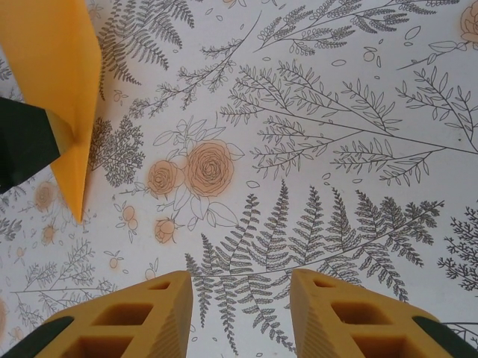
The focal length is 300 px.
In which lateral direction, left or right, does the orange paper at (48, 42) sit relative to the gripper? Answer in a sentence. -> To bring the tool in line with the orange paper at (48, 42), nudge it left.
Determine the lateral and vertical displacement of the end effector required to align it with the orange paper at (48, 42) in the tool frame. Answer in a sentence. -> The in-plane displacement from the gripper axis to the orange paper at (48, 42) amounts to 158 millimetres left and 66 millimetres up.
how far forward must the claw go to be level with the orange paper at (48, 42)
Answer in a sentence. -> The orange paper at (48, 42) lies ahead of the gripper tips, along the gripper axis, by 196 millimetres.
